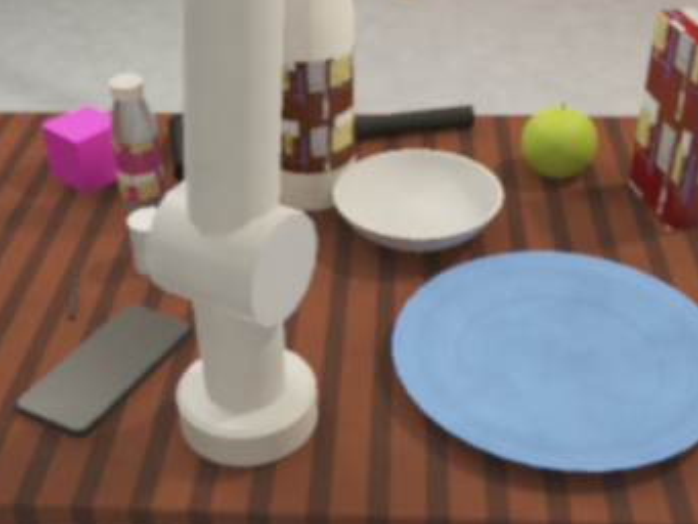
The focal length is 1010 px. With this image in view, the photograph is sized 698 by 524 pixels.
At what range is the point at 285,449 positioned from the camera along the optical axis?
71.1 cm

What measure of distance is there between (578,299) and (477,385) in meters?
0.141

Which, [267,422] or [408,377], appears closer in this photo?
[267,422]

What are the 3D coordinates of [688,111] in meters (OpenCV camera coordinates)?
(0.294, -0.130, 0.880)

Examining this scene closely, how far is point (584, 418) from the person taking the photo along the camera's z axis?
740mm

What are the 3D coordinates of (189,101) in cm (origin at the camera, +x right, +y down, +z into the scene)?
(-9.4, -9.5, 59.7)

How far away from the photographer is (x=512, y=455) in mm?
694

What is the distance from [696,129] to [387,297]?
30.8 cm

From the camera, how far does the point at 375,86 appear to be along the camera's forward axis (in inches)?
110.01

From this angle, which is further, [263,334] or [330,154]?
[330,154]

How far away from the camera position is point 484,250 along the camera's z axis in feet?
3.035

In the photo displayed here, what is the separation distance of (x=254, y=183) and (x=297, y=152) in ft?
1.121

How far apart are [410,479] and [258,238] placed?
209 mm

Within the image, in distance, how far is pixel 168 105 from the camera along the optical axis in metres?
2.725

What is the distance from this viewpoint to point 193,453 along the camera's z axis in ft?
2.373

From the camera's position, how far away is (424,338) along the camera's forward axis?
31.68 inches

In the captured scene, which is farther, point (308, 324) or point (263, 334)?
point (308, 324)
